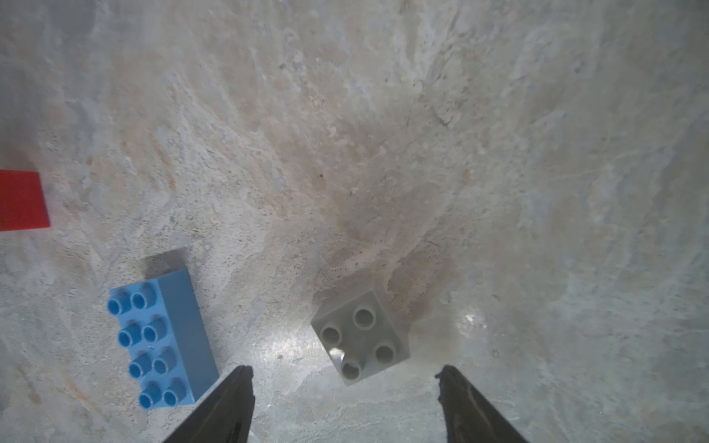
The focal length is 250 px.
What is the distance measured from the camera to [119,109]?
13.6 cm

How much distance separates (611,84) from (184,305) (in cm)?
21.0

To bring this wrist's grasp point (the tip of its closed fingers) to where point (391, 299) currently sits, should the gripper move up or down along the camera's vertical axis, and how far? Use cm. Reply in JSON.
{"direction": "up", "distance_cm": 2.0}

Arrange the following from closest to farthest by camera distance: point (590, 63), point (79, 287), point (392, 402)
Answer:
point (590, 63), point (392, 402), point (79, 287)

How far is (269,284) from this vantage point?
13.2 centimetres

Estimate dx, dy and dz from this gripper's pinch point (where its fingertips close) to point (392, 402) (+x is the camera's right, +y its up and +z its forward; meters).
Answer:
(0.025, -0.030, 0.032)

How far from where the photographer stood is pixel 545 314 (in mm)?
108

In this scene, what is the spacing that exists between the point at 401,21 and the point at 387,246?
9.0cm

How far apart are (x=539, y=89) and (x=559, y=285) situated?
76 mm

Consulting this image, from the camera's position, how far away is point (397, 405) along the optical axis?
5.00 inches

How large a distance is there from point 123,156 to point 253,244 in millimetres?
89

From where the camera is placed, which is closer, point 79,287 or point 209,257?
point 209,257

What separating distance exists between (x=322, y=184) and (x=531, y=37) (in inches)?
3.92

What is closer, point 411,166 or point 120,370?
point 411,166

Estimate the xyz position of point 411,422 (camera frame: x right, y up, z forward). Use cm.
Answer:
(3.5, -9.0, 12.7)

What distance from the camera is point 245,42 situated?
0.118 m

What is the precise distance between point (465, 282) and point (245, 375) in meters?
0.096

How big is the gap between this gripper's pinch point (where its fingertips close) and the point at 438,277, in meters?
0.057

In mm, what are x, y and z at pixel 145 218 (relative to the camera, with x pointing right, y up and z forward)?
(-113, 8, 142)

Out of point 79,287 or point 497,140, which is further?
point 79,287

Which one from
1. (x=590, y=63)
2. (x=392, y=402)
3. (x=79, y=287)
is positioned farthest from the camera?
(x=79, y=287)

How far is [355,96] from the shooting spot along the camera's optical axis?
11.2 cm

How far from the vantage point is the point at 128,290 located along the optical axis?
0.417 ft

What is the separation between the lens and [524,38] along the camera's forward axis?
97 mm

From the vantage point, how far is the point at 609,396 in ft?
0.353

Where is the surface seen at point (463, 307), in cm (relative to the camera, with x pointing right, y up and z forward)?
(5.5, -3.2, 11.4)

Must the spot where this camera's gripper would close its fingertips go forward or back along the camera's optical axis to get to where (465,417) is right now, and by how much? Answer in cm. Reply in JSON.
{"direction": "back", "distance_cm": 2.1}
